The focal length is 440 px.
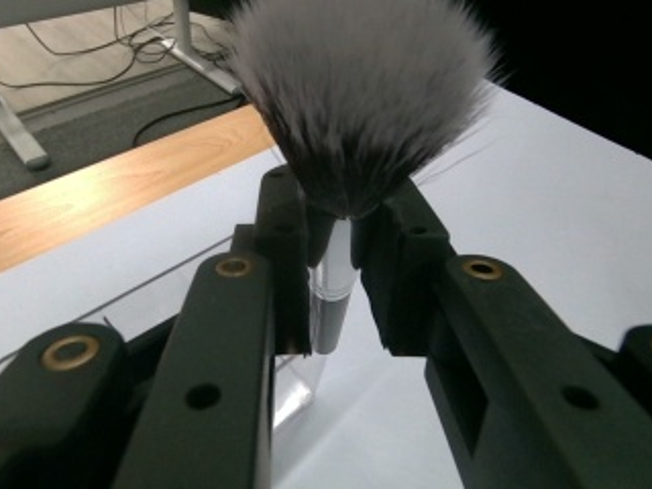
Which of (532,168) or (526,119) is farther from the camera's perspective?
(526,119)

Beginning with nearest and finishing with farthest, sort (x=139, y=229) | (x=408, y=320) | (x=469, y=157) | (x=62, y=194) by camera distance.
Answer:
(x=408, y=320) < (x=139, y=229) < (x=62, y=194) < (x=469, y=157)

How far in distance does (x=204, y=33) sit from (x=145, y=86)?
503 mm

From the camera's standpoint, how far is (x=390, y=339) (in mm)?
97

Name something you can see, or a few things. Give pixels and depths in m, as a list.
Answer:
- fluffy grey-bristled makeup brush [355,113]: 0.076 m

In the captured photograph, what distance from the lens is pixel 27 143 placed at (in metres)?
1.362

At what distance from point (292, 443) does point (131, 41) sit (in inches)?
86.64

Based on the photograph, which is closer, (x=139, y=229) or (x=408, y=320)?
(x=408, y=320)

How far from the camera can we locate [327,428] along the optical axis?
0.254 meters

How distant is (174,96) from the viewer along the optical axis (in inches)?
67.67

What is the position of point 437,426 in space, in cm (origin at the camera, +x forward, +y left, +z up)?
(26.5, -6.6, -10.8)

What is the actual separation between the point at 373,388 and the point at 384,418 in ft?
0.064

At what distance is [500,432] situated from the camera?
2.41 inches

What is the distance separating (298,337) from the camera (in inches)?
3.53

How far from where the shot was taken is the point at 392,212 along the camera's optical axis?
9.5cm

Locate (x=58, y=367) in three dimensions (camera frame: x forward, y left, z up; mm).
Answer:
(59, 37, -17)

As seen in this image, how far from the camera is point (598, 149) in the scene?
1.663 feet

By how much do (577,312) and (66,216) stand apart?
0.417 m
